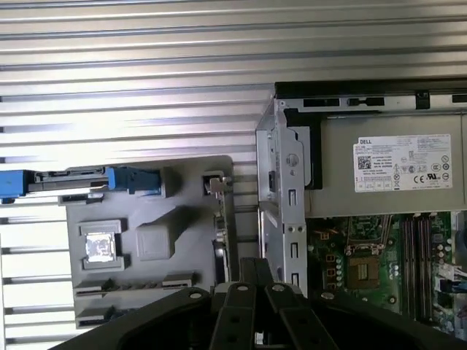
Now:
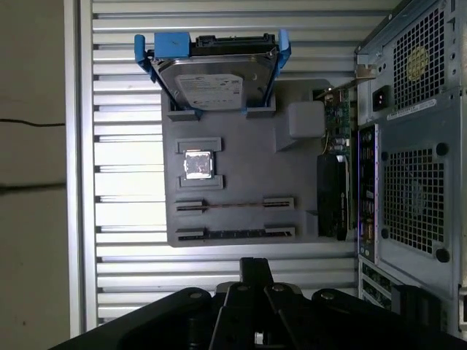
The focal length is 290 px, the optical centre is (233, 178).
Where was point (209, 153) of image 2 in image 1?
[109, 236]
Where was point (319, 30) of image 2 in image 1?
[219, 106]
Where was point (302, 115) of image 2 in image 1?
[145, 240]
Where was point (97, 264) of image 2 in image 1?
[6, 345]
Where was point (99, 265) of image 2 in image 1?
[9, 346]
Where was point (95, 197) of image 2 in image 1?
[4, 279]
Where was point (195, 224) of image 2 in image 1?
[100, 304]
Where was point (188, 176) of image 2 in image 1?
[90, 259]
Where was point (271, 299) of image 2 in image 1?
on the gripper
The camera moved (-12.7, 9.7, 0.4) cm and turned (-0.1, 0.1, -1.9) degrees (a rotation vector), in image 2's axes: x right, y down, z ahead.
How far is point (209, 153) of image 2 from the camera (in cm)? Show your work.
Match in image 1: (109, 236)
Lens distortion: small
With the camera's turn undone = (109, 236) rotated by (0.1, -0.1, 1.9) degrees = (107, 231)
Shift in x = 107 - 209 = -102 px
Pixels from centre = 107 - 233 = -126 px
Depth = (focal length * move right - pixels from centre * move ahead) / shift = (290 * (-12.7) - (-126) * 0.4) / (-102) = (-3683 - (-50.4)) / (-102) = -3632.6 / (-102) = 35.6 cm
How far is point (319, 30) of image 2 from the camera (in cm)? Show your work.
Match in image 1: (219, 106)
Lens distortion: small
With the camera's turn undone = (219, 106) rotated by (0.1, -0.1, 1.9) degrees = (221, 105)
Shift in x = 221 - 319 = -98 px
Pixels from centre = 221 - 233 = -12 px
Depth = (focal length * move right - pixels from centre * move ahead) / shift = (290 * (-12.7) - (-12) * 0.4) / (-98) = (-3683 - (-4.8)) / (-98) = -3678.2 / (-98) = 37.5 cm
